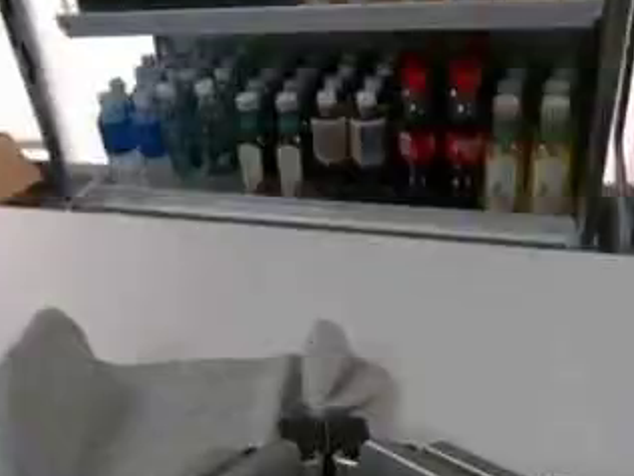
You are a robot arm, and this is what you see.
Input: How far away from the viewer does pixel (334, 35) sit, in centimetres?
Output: 109.1 centimetres
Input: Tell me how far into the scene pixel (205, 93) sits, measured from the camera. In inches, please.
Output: 44.3 inches
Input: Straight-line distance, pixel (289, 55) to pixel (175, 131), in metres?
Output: 0.235 metres
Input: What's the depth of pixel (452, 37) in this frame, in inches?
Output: 39.9 inches
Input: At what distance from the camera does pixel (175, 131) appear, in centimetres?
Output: 116.1 centimetres
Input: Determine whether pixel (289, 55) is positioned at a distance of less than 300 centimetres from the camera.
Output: Yes
